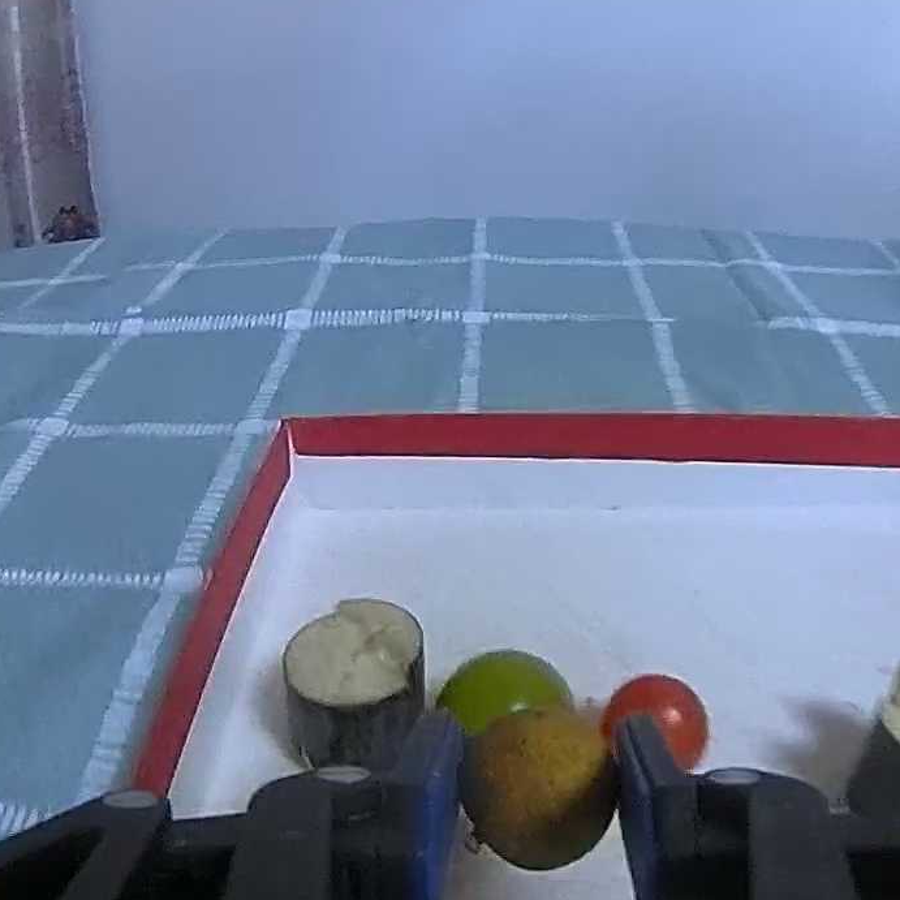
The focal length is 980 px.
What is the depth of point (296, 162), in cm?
113.4
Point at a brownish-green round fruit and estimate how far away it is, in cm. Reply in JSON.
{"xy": [537, 787], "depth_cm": 13.9}
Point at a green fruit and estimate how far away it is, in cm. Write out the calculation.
Location: (507, 681)
Edges: (438, 707), (556, 671)
Size in the image = sqrt((556 - 438)^2 + (707 - 671)^2) = 123 px
Real size: about 2.8 cm
Depth = focal length * real size / size in the image = 980 * 2.8 / 123 = 22.3 cm
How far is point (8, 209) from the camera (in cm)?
114.6
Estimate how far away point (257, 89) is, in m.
1.09
